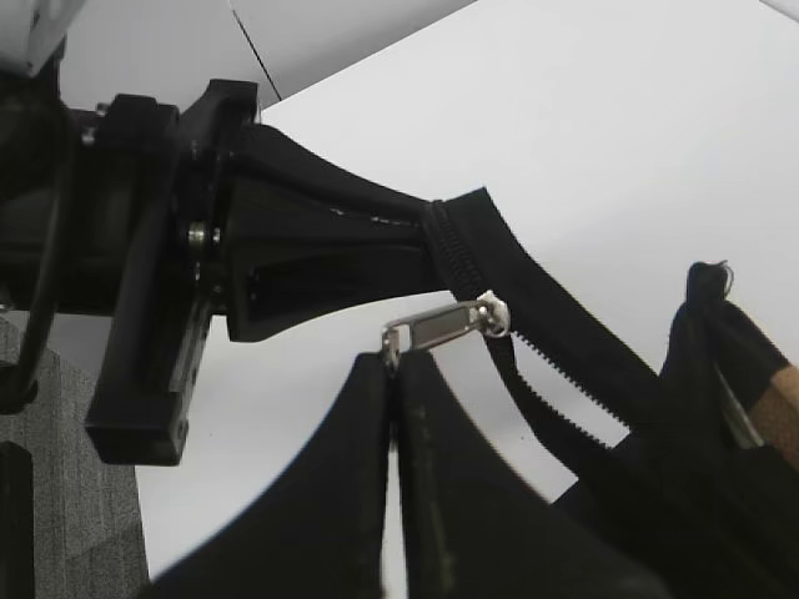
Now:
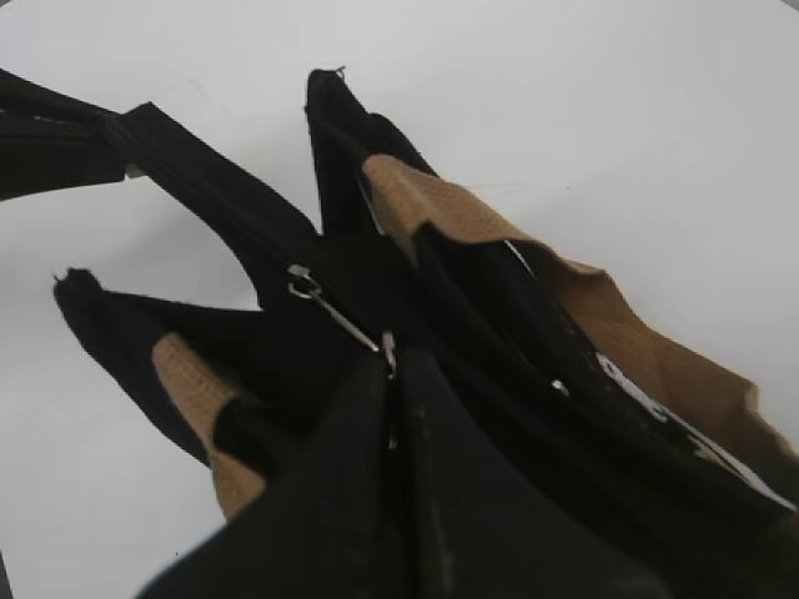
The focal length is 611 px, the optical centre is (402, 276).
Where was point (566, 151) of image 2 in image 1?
out of view
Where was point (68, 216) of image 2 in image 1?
[297, 330]
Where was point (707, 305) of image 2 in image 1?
out of view
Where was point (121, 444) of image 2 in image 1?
hidden
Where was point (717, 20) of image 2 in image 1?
out of view
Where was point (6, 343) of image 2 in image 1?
[233, 452]
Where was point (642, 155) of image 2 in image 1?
out of view
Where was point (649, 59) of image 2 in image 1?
out of view
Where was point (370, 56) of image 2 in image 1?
[606, 198]
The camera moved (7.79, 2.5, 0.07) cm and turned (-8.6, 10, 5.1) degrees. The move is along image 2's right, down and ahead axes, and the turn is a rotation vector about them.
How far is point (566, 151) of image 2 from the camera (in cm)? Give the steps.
In image 1: out of view, so can't triangulate
Estimated depth ≈ 34.5 cm
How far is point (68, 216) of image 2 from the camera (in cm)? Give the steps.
In image 1: (297, 330)
Lens distortion: small
With the camera's turn undone = (297, 330) rotated by (8.6, -10, -5.1) degrees = (184, 253)
Shift in x = 184 − 68 = 116 px
Pixels from centre = 184 − 402 = -218 px
Depth = (focal length × move right − pixels from centre × move ahead) ÷ shift = (611 × 7.79 − (-218) × 0.07) ÷ 116 = (4759.69 − (-15.26)) ÷ 116 = 4774.95 ÷ 116 = 41.2 cm
